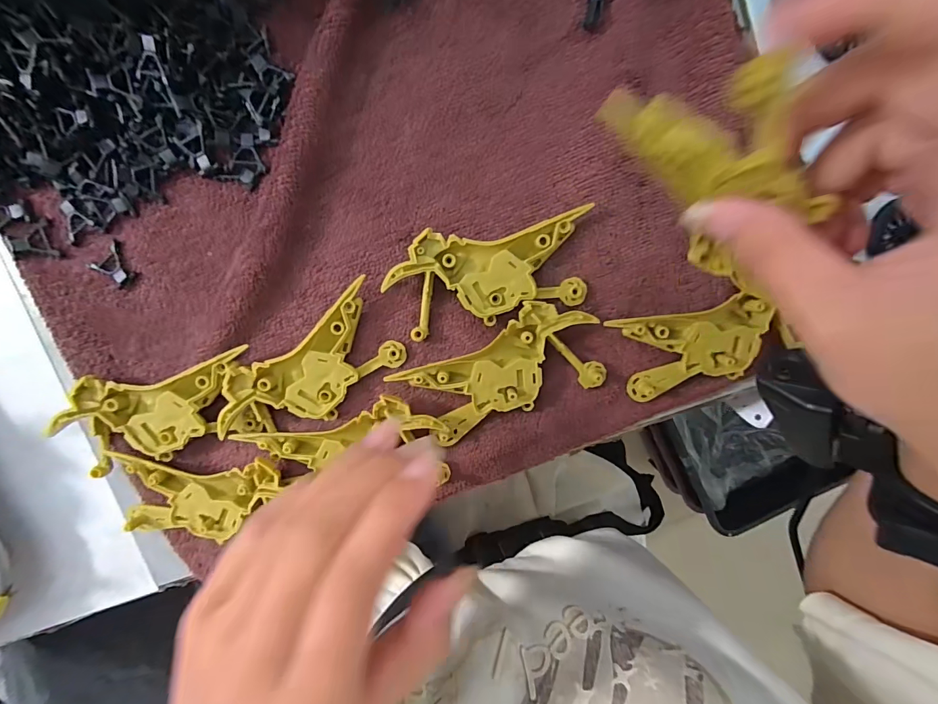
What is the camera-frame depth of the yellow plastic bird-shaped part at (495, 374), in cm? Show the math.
Edge pixels: (418, 387), (595, 317)
Real size across the view ≈ 9.9 cm
Apparent size = √((595 - 418)² + (387 - 317)²) = 190 px
Focal length ≈ 400 px
Distance = focal length · real size / apparent size = 400 · 9.9 / 190 = 20.8 cm
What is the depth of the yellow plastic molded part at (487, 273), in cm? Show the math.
Edge pixels: (380, 290), (593, 205)
Real size across the view ≈ 11.7 cm
Apparent size = √((593 - 380)² + (290 - 205)²) = 229 px
Distance = focal length · real size / apparent size = 400 · 11.7 / 229 = 20.4 cm
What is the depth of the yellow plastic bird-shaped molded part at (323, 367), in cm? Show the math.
Edge pixels: (364, 276), (221, 438)
Real size across the view ≈ 11.2 cm
Apparent size = √((364 - 221)² + (438 - 276)²) = 216 px
Distance = focal length · real size / apparent size = 400 · 11.2 / 216 = 20.7 cm
